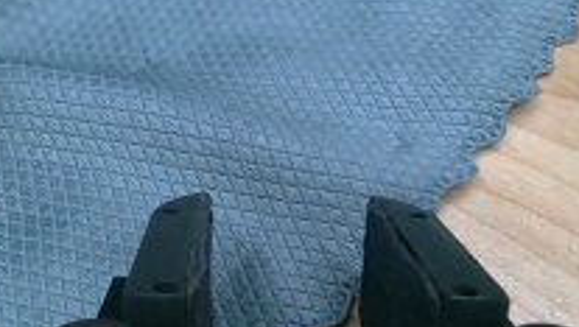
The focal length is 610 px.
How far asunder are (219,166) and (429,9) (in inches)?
2.93

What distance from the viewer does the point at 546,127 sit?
0.137 m

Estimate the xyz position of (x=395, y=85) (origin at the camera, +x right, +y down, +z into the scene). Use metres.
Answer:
(0.022, -0.016, 0.135)

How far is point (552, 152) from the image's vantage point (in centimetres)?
13.3

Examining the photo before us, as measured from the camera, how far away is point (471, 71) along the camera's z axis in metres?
0.144

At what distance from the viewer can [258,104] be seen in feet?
0.402

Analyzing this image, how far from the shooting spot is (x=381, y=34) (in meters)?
0.149

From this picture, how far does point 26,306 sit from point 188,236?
0.035 meters

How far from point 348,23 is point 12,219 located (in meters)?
0.089

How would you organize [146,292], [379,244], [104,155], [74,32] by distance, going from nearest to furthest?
[146,292] < [379,244] < [104,155] < [74,32]

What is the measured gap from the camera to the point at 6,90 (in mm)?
120

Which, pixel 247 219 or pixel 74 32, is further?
pixel 74 32

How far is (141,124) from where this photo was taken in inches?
4.54

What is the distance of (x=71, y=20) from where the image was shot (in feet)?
0.446

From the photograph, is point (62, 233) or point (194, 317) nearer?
point (194, 317)

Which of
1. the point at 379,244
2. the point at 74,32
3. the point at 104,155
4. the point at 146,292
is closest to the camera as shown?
the point at 146,292

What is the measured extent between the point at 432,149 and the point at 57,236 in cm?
7.5

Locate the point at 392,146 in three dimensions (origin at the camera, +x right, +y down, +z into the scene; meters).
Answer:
(0.019, -0.003, 0.118)

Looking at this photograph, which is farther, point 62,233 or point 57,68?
point 57,68

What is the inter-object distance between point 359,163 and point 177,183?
1.30 inches

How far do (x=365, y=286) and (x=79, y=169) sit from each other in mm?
56

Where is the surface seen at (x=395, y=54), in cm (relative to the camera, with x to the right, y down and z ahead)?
(2.4, -2.5, 14.6)

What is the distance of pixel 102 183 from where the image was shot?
0.353 ft
